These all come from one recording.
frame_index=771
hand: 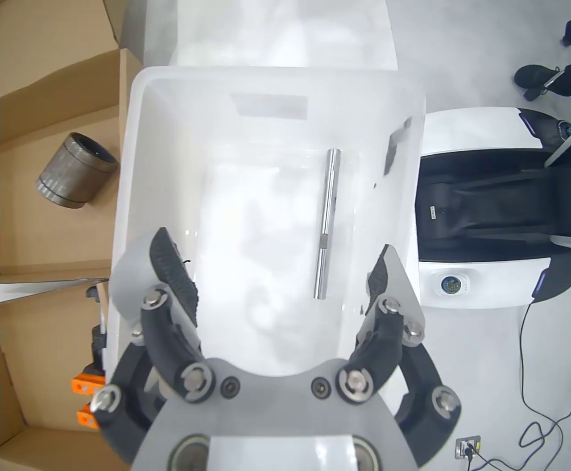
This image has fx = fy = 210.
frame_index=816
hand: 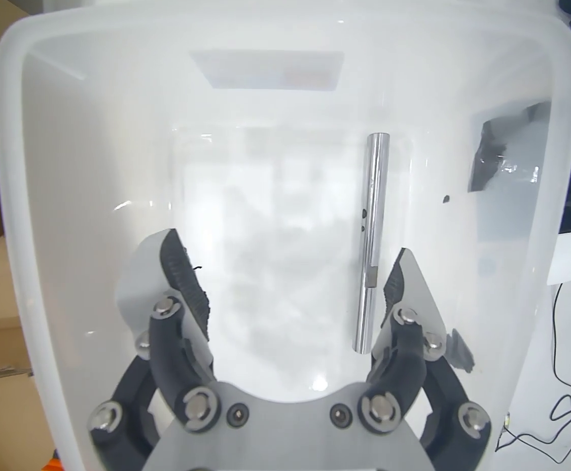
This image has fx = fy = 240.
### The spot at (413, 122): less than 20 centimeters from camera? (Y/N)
Y

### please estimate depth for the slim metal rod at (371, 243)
Judging by eye, the slim metal rod at (371, 243) is 17.0 centimeters from the camera.

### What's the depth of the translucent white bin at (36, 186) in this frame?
Relative to the camera, the translucent white bin at (36, 186) sits at a depth of 9.9 centimeters.

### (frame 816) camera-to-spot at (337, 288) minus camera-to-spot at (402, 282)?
The front-to-back separation from the spot at (402, 282) back to the spot at (337, 288) is 7.9 centimeters.

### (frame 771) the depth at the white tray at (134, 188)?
Seen from the camera, the white tray at (134, 188) lies at a depth of 15.4 centimeters.

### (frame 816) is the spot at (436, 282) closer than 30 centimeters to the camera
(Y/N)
Y

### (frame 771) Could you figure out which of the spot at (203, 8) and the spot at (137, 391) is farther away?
Given the spot at (203, 8) and the spot at (137, 391), the farther one from the lens is the spot at (203, 8).

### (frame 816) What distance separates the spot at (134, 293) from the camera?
In camera coordinates, the spot at (134, 293) has a depth of 8.4 centimeters.

